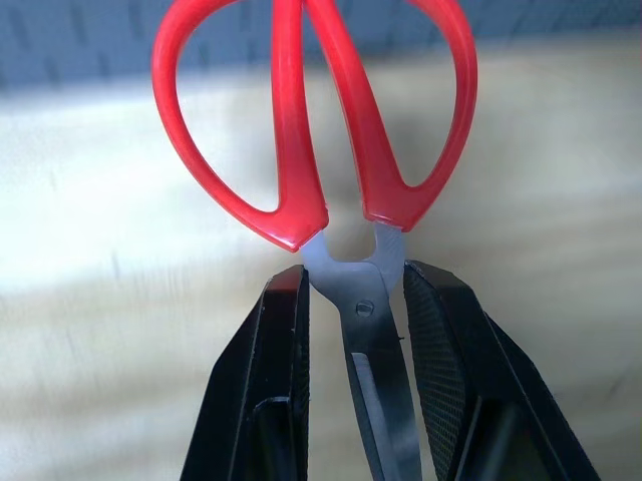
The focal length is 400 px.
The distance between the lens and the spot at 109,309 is 157mm.
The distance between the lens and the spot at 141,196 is 178mm.
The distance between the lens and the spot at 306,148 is 92mm.
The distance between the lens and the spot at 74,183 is 180mm.
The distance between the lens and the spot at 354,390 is 95mm.
